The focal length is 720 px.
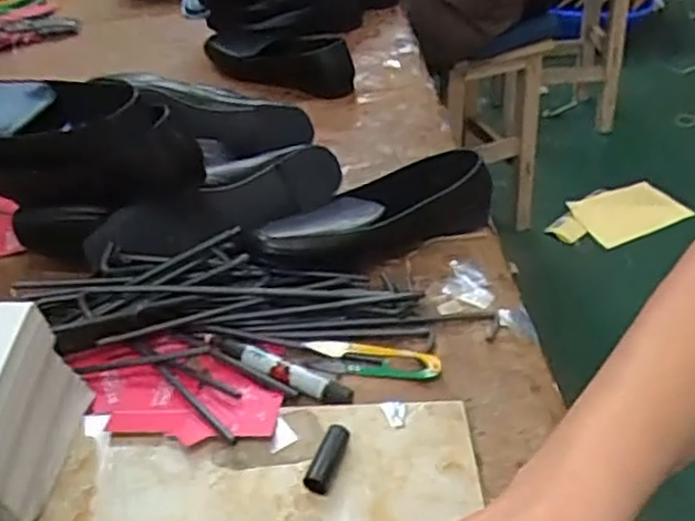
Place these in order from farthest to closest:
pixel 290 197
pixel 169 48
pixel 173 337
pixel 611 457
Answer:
pixel 169 48, pixel 290 197, pixel 173 337, pixel 611 457

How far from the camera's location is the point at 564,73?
2458 millimetres

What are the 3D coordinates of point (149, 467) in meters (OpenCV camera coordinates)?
(-0.130, 0.135, 0.469)

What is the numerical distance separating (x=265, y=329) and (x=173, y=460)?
136 millimetres

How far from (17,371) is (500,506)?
0.307 m

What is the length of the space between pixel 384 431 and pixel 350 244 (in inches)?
6.92

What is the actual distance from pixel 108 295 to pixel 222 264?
94 millimetres

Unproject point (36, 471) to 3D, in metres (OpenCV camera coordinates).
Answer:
(-0.194, 0.131, 0.442)

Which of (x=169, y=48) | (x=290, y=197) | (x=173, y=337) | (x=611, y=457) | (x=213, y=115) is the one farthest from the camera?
(x=169, y=48)

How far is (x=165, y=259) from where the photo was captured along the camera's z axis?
0.587m

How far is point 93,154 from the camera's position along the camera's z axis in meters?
0.567

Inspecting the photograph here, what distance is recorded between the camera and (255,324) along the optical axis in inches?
22.53

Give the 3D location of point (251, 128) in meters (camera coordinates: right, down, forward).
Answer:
(-0.101, -0.139, 0.750)

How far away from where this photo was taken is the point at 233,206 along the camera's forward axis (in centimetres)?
63.5

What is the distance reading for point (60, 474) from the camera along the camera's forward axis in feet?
1.516

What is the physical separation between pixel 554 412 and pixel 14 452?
0.353m

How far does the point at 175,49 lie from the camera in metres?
1.052

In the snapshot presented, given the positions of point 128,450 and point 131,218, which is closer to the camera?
point 128,450

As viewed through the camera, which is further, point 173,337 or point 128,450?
point 173,337

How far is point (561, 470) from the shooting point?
301mm

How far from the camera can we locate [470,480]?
458mm

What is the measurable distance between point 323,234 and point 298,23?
0.644 m
